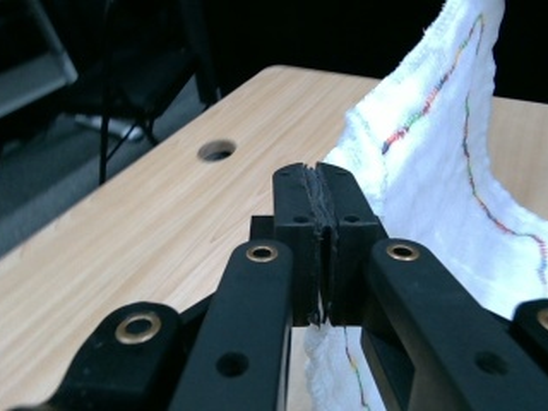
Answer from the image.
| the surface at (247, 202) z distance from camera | 0.39 metres. |
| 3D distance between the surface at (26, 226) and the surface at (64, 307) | 1.38 metres. |
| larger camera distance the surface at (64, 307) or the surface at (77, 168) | The surface at (77, 168). |
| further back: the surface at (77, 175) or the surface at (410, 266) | The surface at (77, 175). |
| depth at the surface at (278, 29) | 1.32 metres. |
